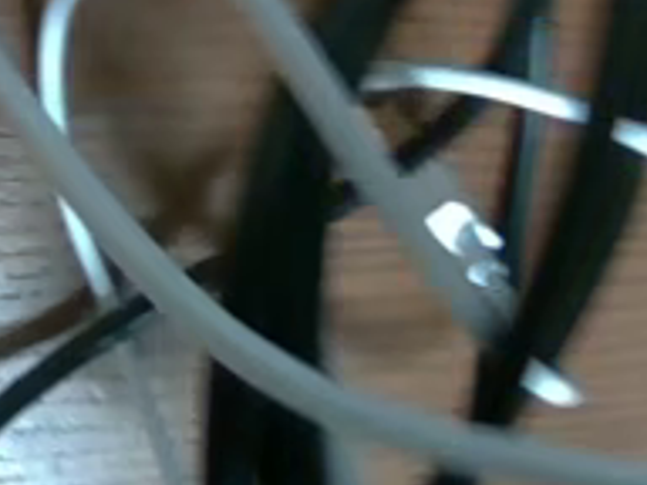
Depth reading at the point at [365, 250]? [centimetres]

around 18.5 centimetres

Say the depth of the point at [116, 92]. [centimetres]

around 15.6 centimetres

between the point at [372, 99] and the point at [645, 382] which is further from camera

the point at [645, 382]

